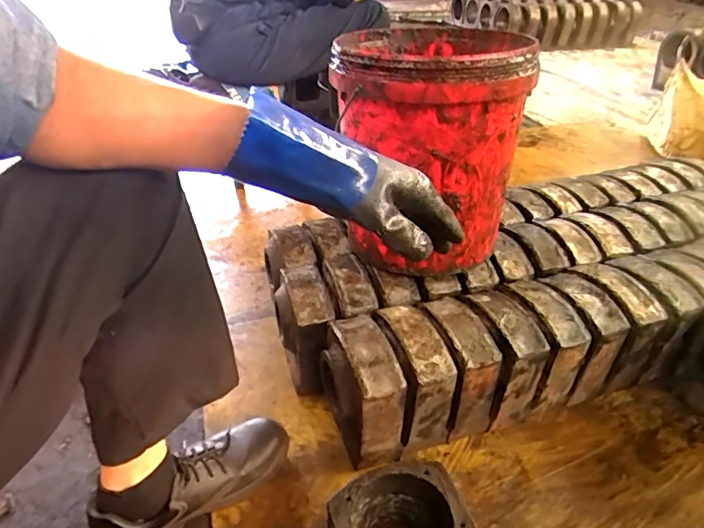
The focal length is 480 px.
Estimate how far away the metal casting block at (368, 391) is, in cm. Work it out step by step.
Endpoints: (340, 319), (393, 460)
Actual size ≈ 22.3 cm
Apparent size = √((393 - 340)² + (460 - 319)²) = 151 px
Depth = focal length · actual size / apparent size = 480 · 22.3 / 151 = 70.9 cm
